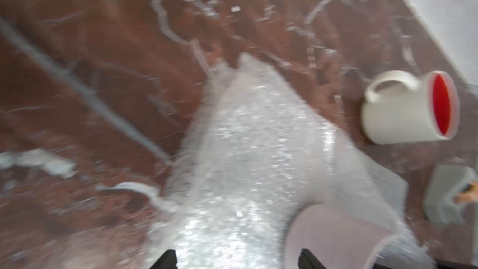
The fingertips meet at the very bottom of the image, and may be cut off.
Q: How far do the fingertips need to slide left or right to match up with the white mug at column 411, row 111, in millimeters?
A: Should be 225 millimeters to the right.
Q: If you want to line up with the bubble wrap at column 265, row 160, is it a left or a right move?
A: Right.
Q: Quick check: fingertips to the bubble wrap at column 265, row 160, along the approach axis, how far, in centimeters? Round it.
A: 12 centimeters more.
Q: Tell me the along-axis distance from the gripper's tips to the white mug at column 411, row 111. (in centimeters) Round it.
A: 17 centimeters or so.
